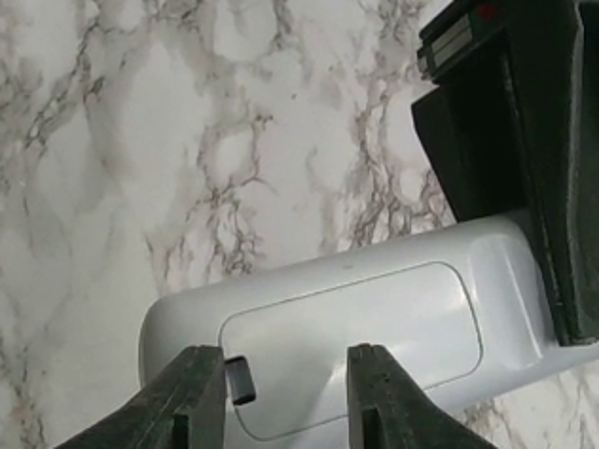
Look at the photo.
estimated depth of the point at (374, 116): 57.8 centimeters.
range to the point at (336, 245): 49.8 centimeters.
the point at (442, 419) z distance from camera: 9.8 centimeters.
depth to the point at (408, 309): 16.9 centimeters.
the point at (529, 125) depth from viewpoint: 18.2 centimeters.
the point at (52, 171) depth (from camera): 39.0 centimeters.
line length the point at (442, 419) to the point at (52, 171): 33.1 centimeters.
the point at (145, 110) ↔ the point at (529, 125) distance: 30.3 centimeters.
